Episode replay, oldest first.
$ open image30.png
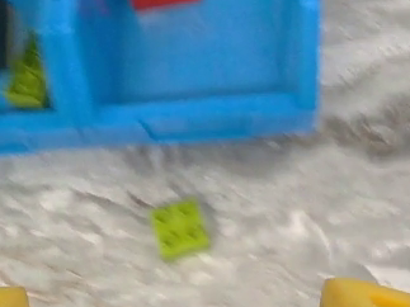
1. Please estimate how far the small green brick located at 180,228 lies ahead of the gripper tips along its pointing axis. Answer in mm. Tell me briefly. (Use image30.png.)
187 millimetres more.
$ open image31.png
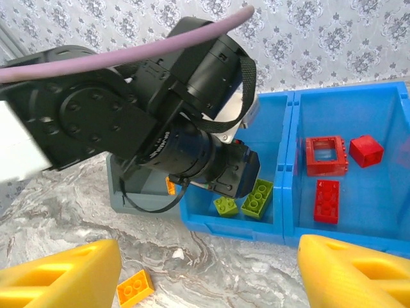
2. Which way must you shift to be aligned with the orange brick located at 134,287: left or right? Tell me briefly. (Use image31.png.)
Pretty sure it's left.
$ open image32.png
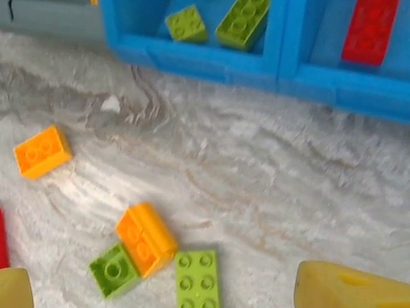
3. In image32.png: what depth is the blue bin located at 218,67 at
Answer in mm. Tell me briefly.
Close to 317 millimetres.
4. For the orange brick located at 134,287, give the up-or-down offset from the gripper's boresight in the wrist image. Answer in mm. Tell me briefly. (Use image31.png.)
That's 264 millimetres down, gripper frame.
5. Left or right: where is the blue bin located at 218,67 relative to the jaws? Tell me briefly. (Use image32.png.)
Confirmed: right.
